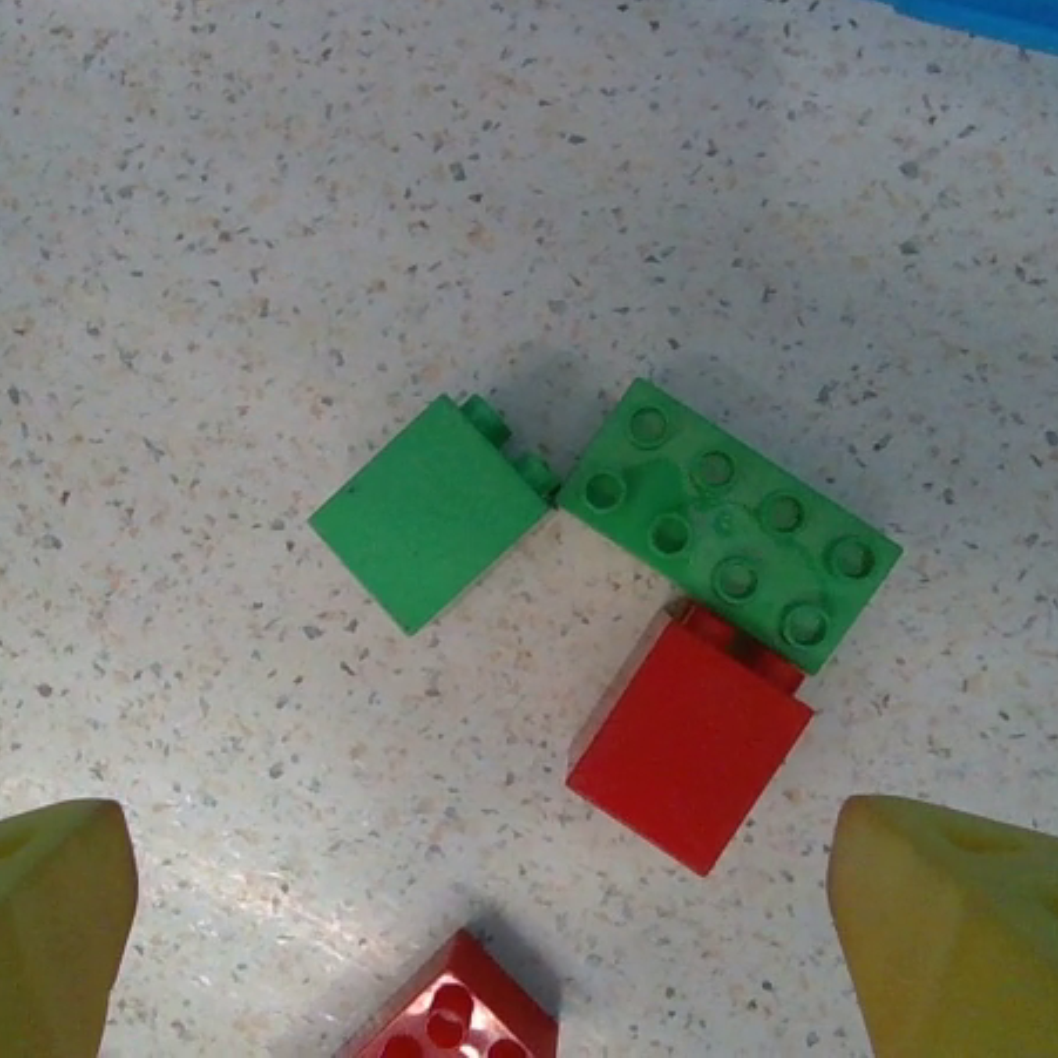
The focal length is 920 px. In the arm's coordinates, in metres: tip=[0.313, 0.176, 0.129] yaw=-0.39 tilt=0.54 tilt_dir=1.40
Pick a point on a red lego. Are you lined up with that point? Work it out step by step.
Red lego: pixel (465, 1009)
Going straight down, the gripper lands at: (544, 689)
Error right in the picture ≈ -0.016 m
Error up in the picture ≈ -0.065 m
Picture right, in the arm's axes = (cos(yaw), sin(yaw)) = (cos(-0.39), sin(-0.39)) = (0.925, -0.380)
Picture up, in the arm's axes = (-sin(yaw), cos(yaw)) = (0.380, 0.925)
Move = error right · picture right + error up · picture up = -0.016 · (0.925, -0.380) + (-0.065) · (0.380, 0.925) = (-0.040, -0.054) m
New position = tip + move = (0.313, 0.176) + (-0.040, -0.054) = (0.273, 0.122) m
Distance to move = √((-0.040)² + (-0.054)²) = 0.067 m
Lined up (within 0.02 m)? 0.067 ≥ 0.02, so no
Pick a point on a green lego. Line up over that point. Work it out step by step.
Green lego: pixel (761, 547)
Going straight down, the gripper lands at: (544, 689)
Error right in the picture ≈ 0.045 m
Error up in the picture ≈ 0.032 m
Picture right, in the arm's axes = (cos(yaw), sin(yaw)) = (cos(-0.39), sin(-0.39)) = (0.925, -0.380)
Picture up, in the arm's axes = (-sin(yaw), cos(yaw)) = (0.380, 0.925)
Move = error right · picture right + error up · picture up = 0.045 · (0.925, -0.380) + 0.032 · (0.380, 0.925) = (0.054, 0.013) m
New position = tip + move = (0.313, 0.176) + (0.054, 0.013) = (0.367, 0.189) m
Distance to move = √(0.054² + 0.013²) = 0.056 m
Lined up to begin with (within 0.02 m)? 0.056 ≥ 0.02, so no
